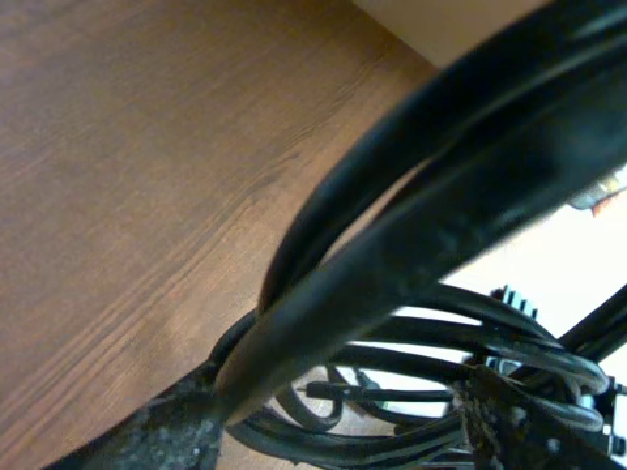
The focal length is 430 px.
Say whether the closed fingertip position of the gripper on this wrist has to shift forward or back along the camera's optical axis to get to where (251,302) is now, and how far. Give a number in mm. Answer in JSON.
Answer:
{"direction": "forward", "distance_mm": 340}

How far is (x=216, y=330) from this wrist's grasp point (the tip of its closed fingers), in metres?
0.337

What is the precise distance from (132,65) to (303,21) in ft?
0.950

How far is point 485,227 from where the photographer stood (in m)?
0.059

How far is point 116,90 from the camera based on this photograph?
499 mm

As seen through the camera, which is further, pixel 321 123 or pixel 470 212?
pixel 321 123

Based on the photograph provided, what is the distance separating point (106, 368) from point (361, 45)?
0.601 metres

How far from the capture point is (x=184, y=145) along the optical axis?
49.5 cm

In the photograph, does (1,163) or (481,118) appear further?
(1,163)

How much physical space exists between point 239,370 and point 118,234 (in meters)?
0.377

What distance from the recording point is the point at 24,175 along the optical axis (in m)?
0.421

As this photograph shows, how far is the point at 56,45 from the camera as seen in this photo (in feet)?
1.641

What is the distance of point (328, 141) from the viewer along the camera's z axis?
575mm

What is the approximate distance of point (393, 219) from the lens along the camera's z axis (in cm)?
6.6

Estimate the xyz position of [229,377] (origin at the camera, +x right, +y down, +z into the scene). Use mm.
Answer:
(-17, 30, 91)

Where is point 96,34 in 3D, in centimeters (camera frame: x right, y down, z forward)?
(-25.6, -23.8, 52.6)

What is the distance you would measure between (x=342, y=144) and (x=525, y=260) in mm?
321

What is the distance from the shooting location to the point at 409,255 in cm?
6.5

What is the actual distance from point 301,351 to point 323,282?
1.5 centimetres

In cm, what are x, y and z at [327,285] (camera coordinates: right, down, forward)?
(0.3, 0.9, 7.3)

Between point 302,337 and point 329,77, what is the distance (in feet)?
2.019

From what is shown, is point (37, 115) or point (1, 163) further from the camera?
point (37, 115)

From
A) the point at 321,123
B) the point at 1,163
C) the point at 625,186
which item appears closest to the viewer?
the point at 1,163

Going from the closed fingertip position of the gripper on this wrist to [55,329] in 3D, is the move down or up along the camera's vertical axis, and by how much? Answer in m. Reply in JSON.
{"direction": "down", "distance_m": 0.044}

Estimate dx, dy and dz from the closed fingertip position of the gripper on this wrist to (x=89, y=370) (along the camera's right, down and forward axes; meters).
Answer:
(-0.190, 0.077, 0.269)

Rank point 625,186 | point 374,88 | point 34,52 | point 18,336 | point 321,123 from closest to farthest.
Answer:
point 18,336 < point 34,52 < point 321,123 < point 374,88 < point 625,186

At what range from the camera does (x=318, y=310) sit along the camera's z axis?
0.074 meters
